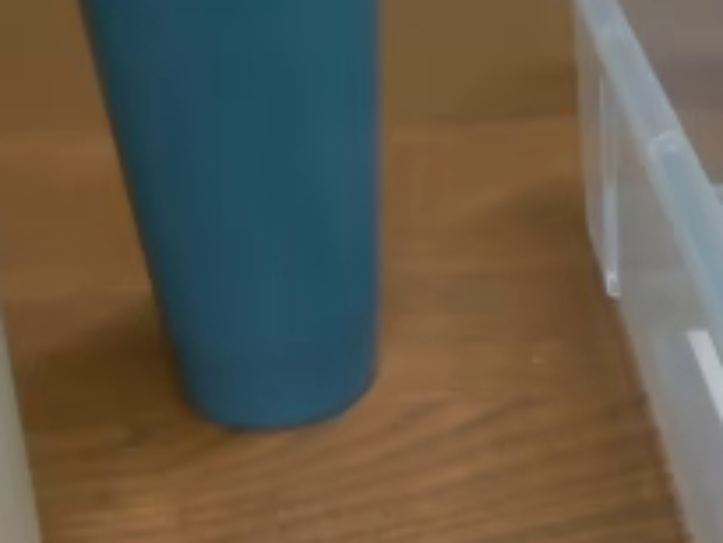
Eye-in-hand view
pixel [29, 438] observed depth - 16.1 inches
distance camera to pixel [506, 266] - 18.7 inches
larger camera distance pixel [386, 121] or pixel [689, 118] - Pixel [386, 121]
